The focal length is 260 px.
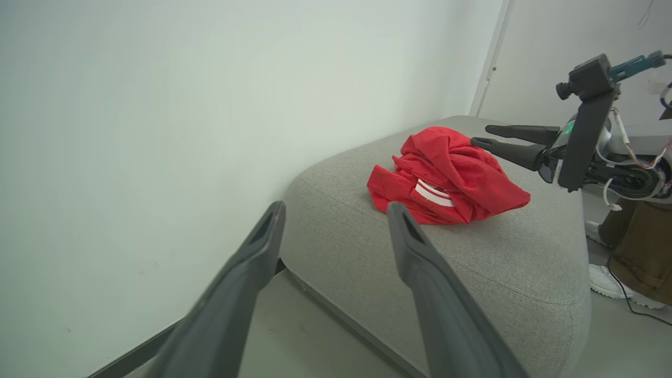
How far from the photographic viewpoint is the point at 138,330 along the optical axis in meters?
0.46

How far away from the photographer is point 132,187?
1.186 feet

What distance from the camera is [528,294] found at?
32.9 cm

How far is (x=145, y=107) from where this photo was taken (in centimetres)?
33.7

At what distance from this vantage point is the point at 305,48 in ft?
1.64

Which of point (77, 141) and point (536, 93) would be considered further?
point (536, 93)

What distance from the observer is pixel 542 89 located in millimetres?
1100

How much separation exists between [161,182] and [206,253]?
0.597 ft

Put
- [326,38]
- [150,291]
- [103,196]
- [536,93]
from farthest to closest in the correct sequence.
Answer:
[536,93] → [326,38] → [150,291] → [103,196]

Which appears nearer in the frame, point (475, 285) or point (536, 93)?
point (475, 285)

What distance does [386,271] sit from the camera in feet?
1.35

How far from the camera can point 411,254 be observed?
96 mm

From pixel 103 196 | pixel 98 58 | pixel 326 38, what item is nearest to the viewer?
pixel 98 58

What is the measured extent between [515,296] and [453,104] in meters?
1.21

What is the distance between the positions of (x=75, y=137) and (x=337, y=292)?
1.495 ft

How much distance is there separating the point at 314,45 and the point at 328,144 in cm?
23.3

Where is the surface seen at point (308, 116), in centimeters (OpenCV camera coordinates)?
(-6.7, -19.0, 58.0)

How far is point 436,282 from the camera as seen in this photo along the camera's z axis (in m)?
0.09

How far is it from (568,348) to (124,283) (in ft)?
2.15

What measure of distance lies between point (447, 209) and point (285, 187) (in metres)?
0.38

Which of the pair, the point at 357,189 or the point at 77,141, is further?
the point at 357,189

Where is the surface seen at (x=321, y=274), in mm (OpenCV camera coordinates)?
(-32, 147, 506)

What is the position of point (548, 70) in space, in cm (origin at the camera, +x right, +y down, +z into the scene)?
(91.4, -56.6, 106.5)
